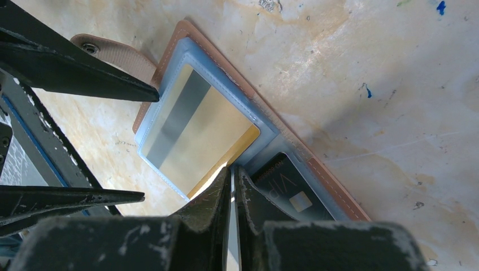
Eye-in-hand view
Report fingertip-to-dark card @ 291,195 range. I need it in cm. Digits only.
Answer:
3.8
